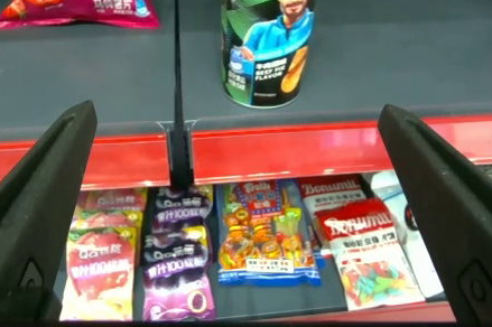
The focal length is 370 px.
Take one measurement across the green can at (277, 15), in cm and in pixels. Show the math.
Actual size ≈ 5.9 cm
Edge pixels: (222, 15), (313, 15)
Size in the image = 313 − 222 = 91 px
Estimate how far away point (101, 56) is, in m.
0.339
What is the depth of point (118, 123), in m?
0.266
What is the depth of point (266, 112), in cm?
27.0
